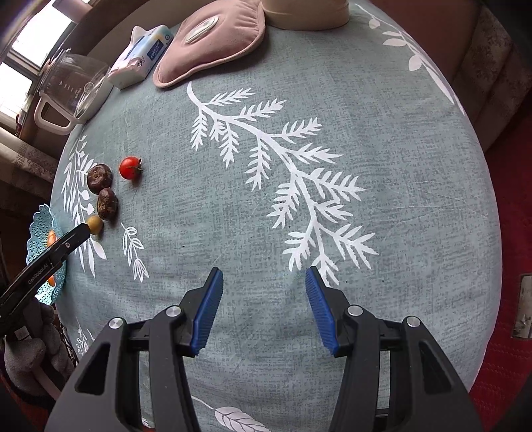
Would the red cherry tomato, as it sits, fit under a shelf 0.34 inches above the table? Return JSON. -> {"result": false}
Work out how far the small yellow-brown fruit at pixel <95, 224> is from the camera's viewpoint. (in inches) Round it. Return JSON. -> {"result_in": 8}
